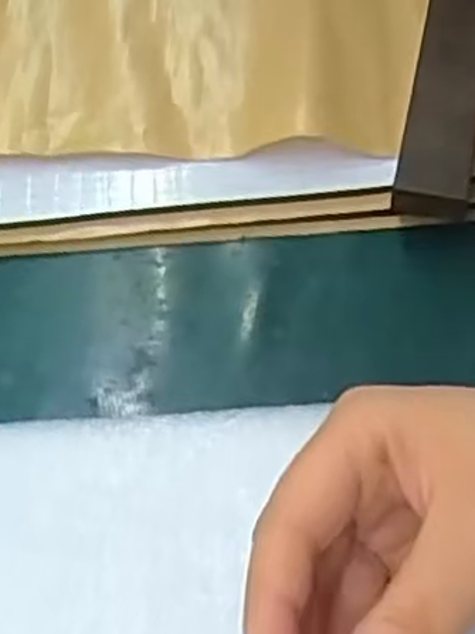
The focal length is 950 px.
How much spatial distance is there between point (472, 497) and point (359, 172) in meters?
0.203

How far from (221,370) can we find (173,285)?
4.4cm

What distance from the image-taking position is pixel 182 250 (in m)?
0.404

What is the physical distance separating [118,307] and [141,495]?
108 mm

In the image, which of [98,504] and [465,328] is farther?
[465,328]

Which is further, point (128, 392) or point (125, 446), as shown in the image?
point (128, 392)

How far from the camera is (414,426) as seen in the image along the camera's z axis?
0.806 feet

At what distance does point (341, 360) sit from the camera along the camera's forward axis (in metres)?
0.380

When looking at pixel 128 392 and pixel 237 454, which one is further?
pixel 128 392

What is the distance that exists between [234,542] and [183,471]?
0.093ft

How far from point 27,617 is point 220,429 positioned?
0.265 feet

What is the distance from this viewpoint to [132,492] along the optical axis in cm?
30.5

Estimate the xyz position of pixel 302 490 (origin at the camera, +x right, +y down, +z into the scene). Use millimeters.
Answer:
(16, 42, 240)

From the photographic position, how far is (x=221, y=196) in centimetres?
40.4

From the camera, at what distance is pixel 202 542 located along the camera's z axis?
29.4cm

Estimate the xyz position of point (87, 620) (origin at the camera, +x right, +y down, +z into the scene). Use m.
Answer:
(-0.043, 0.086, 0.284)

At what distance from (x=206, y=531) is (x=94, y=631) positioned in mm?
43

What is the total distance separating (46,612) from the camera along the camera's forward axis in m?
0.285

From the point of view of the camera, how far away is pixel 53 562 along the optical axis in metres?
0.292

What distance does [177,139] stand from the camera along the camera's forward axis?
0.416 m

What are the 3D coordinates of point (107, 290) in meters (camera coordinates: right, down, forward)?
(-0.054, -0.012, 0.396)
